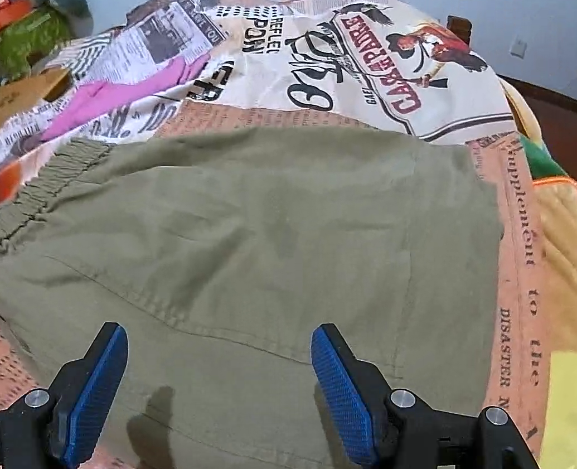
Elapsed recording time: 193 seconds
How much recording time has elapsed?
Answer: 193 seconds
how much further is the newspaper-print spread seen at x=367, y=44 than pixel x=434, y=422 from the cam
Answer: ~40.7 centimetres
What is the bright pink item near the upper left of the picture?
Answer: A piece of pink cloth
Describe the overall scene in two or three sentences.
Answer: A piece of olive-green fabric, possibly a garment, lies spread out over a patterned orange-pink cloth. Behind it are white fabric printed with lettering and pictures, and a bit of bright pink cloth. Two blue gripper fingers reach in from the bottom of the view.
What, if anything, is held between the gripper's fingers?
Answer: Nothing is held between the open fingers.
